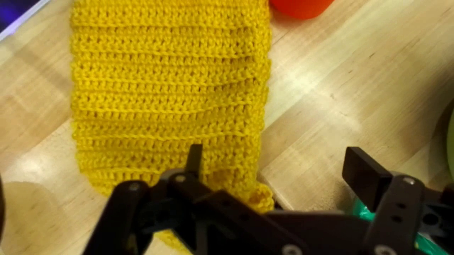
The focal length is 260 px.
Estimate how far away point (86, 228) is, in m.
0.237
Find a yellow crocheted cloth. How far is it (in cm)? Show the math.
Position in the image: (171, 64)
Edge pixels: (71, 107), (264, 104)
Apparent size = √((264 - 71)² + (107 - 104)²) = 193 px
Physical size ≈ 15.9 cm
Distance = focal length · physical size / apparent size = 260 · 15.9 / 193 = 21.4 cm
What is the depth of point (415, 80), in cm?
23.7
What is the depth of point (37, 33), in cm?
23.8
